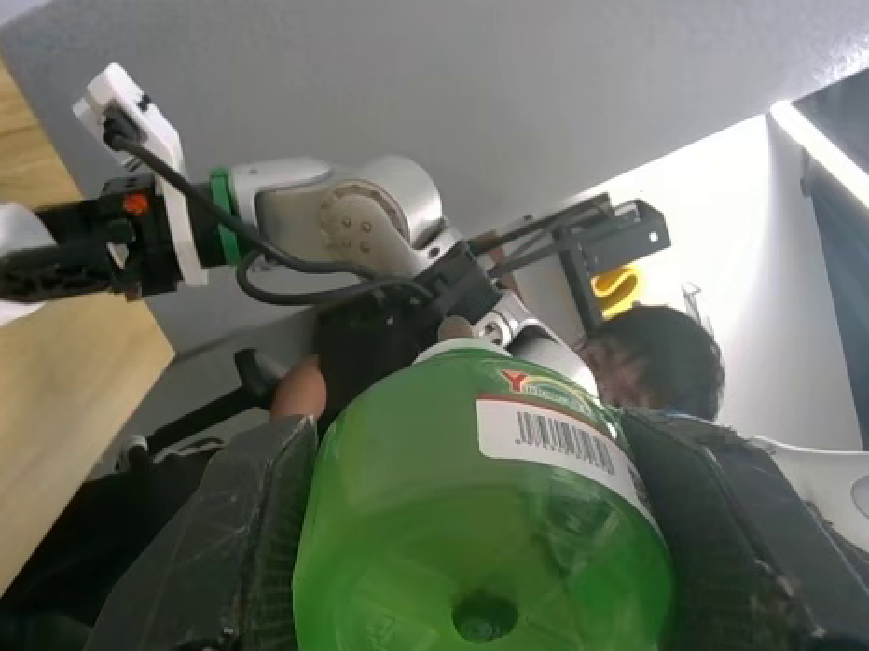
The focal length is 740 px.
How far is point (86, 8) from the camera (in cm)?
66.9
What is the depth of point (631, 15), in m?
0.806
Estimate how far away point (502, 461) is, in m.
0.072
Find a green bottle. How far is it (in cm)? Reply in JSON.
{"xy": [476, 541], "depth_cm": 7.4}
